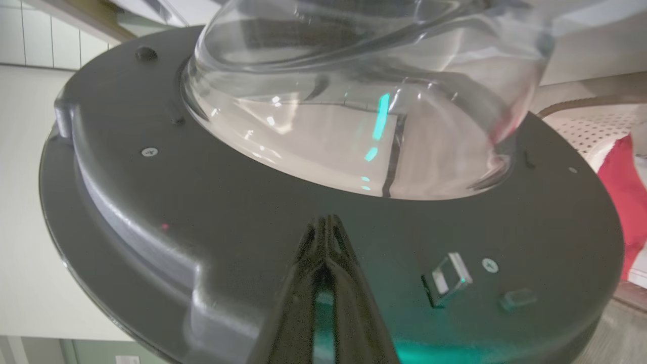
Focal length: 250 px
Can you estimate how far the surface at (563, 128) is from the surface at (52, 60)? About 1511mm.
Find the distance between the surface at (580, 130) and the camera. About 408mm.
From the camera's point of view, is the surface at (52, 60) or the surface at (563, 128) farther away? The surface at (52, 60).
